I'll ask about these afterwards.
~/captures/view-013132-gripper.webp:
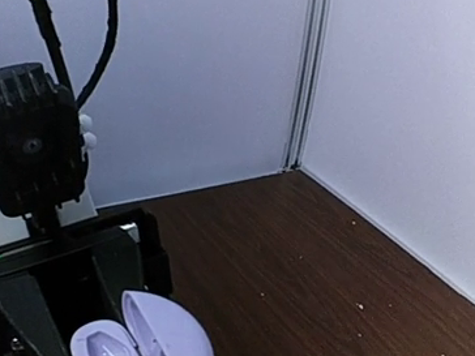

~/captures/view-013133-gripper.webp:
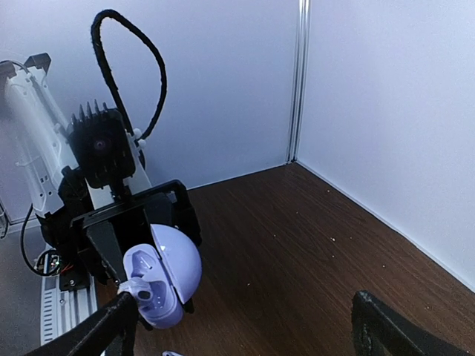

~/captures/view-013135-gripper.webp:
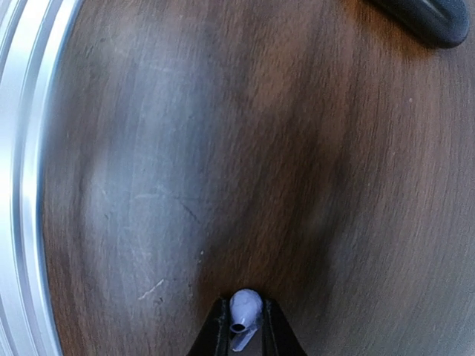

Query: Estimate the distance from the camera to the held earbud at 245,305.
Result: 84mm
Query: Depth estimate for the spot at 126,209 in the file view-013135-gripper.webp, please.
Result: 88mm
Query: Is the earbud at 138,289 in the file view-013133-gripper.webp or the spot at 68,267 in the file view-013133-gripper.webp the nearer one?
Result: The earbud at 138,289 in the file view-013133-gripper.webp
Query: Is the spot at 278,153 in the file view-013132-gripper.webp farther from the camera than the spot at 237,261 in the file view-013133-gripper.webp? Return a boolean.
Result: True
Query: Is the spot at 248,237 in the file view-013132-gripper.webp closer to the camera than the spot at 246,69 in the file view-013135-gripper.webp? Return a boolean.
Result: False
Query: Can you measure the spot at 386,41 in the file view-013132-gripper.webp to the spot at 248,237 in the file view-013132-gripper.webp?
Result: 416mm
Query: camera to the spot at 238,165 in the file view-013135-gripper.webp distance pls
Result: 88mm
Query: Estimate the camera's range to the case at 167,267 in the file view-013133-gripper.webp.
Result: 111mm
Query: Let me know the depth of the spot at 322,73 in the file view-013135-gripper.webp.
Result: 87mm
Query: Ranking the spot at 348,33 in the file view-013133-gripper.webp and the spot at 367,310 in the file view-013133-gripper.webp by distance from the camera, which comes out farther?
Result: The spot at 348,33 in the file view-013133-gripper.webp
